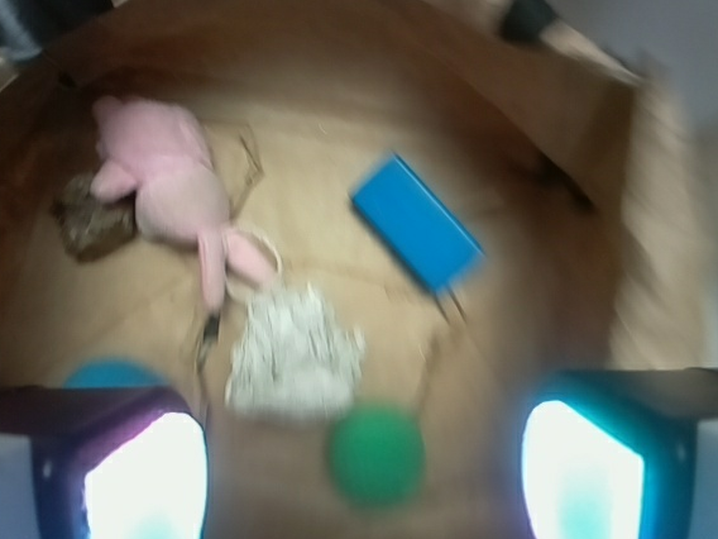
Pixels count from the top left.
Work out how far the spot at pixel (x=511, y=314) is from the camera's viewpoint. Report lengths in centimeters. 21.0 centimeters
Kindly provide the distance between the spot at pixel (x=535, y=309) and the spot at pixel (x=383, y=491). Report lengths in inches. 4.5 inches
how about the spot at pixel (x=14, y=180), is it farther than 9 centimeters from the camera yes
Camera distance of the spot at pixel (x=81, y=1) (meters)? 0.107 meters
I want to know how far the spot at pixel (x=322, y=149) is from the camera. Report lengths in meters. 0.206 meters
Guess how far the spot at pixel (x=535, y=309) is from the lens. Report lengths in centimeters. 21.1 centimeters
